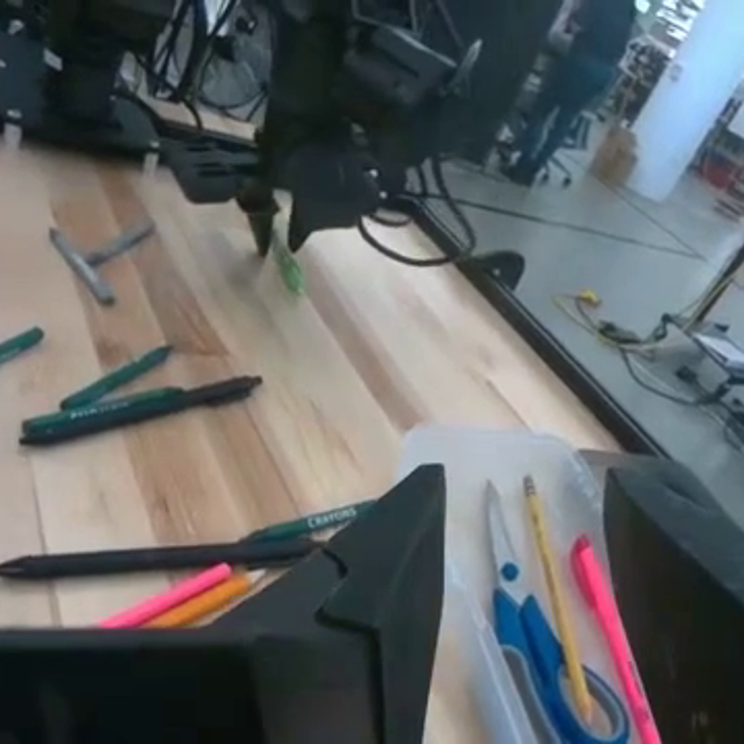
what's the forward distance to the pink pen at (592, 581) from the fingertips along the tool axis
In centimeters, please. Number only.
23.9
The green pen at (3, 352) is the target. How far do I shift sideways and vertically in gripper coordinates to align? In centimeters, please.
left: 25.6; down: 5.7
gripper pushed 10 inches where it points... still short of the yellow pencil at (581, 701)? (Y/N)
N
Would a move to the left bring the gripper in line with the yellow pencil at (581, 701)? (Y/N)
N
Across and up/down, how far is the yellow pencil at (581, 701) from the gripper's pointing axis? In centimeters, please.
right: 4.8; down: 21.0
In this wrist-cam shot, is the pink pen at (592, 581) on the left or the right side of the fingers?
right
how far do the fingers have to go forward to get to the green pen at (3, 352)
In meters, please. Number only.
0.241
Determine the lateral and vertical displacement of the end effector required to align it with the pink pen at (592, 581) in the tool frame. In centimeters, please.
right: 6.7; down: 20.2
